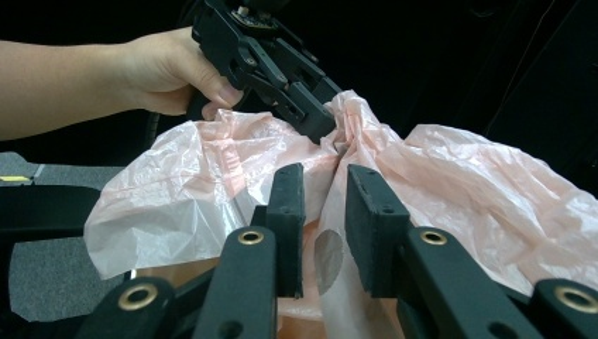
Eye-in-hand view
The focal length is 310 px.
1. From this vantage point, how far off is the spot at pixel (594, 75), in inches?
About 47.8 inches.
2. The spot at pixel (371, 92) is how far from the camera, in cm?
Roughly 147.9 centimeters.
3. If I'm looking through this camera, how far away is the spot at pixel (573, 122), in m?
1.303 meters, roughly.
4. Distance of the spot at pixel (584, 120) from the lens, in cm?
Approximately 127.7 centimeters.
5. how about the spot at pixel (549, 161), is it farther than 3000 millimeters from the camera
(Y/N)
N.
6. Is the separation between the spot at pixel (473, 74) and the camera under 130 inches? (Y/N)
Y.
